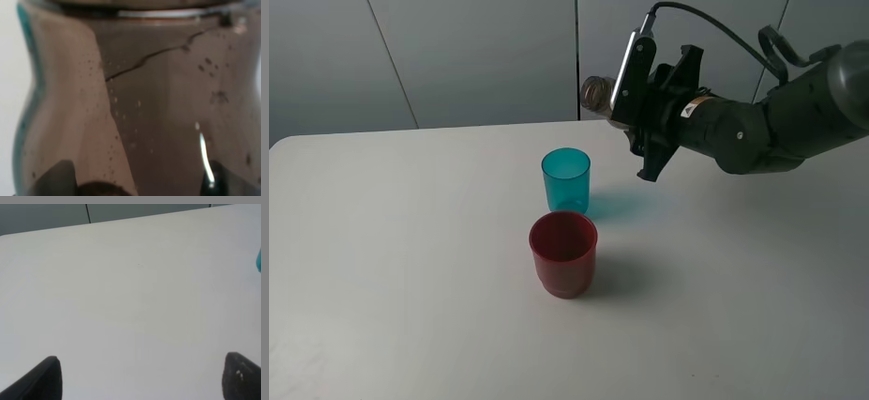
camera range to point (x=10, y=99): 22.3 centimetres
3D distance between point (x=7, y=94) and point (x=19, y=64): 3.4 centimetres
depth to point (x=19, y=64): 24.0 centimetres
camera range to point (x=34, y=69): 24.4 centimetres
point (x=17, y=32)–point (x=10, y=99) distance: 6.9 centimetres
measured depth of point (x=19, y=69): 23.8 centimetres
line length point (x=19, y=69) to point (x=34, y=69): 1.3 centimetres
